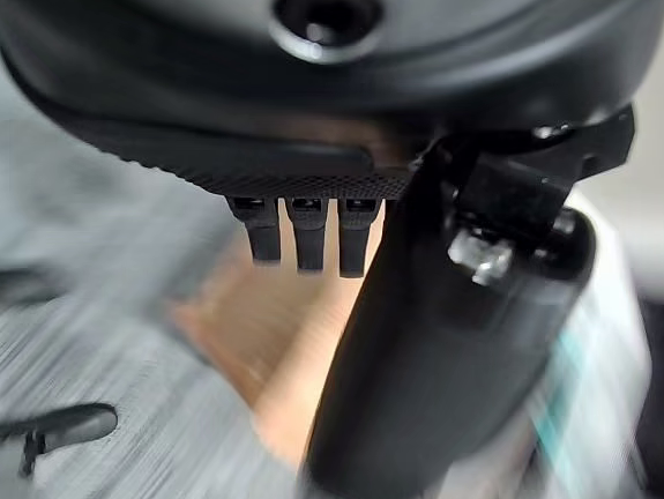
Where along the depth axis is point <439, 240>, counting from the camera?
3.4 inches
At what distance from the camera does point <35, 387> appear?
24.6 inches
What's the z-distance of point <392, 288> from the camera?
4.1 inches
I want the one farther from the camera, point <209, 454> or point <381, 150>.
point <209, 454>
